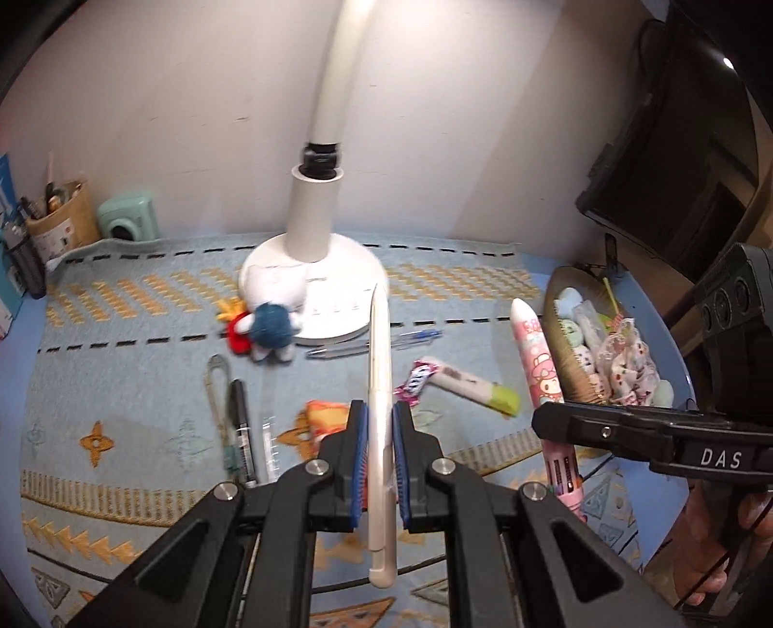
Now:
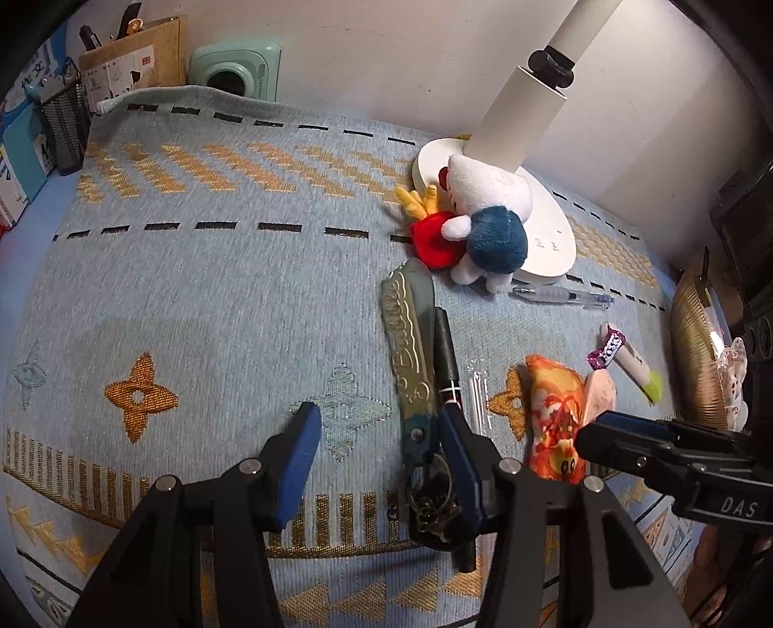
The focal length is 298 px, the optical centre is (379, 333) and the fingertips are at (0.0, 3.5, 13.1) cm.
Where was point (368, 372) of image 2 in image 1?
[202, 422]
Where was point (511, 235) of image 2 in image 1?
[269, 323]
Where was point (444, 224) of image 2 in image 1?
[237, 323]
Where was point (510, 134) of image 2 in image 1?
[302, 227]
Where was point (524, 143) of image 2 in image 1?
[317, 230]
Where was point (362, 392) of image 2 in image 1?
[197, 434]
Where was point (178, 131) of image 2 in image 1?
[100, 272]
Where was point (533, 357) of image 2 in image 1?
[311, 403]
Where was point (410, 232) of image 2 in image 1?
[227, 330]
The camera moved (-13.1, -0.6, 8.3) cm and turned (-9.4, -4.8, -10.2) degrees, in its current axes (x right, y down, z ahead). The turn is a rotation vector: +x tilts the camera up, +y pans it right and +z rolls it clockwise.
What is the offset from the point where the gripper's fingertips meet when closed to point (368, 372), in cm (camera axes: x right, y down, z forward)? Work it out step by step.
Same point in image 1: (202, 422)
Lens distortion: too large to triangulate
Estimated depth ≈ 14.1 cm
Right of the camera = (x - centre x) × depth / focal length = (368 - 379) × 14.1 / 298 = -0.5 cm
Down from the camera = (y - centre y) × depth / focal length = (372 - 333) × 14.1 / 298 = 1.8 cm
From the fingertips = (right, down, depth) - fingertips = (-0.5, 1.8, 14.1) - (0.0, 3.5, 13.1) = (-0.5, -1.7, 1.0) cm
Would the fingertips close on that exact spot? maybe
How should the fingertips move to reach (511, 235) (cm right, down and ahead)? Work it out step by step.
Same point in image 1: (269, 323)
Lens distortion: too large to triangulate
Estimated depth ≈ 14.1 cm
Right of the camera ≈ 7.0 cm
Down from the camera ≈ -5.2 cm
From the fingertips = (right, down, depth) - fingertips = (7.0, -5.2, 14.1) - (0.0, 3.5, 13.1) = (7.0, -8.7, 1.0) cm
Would the fingertips close on that exact spot? no
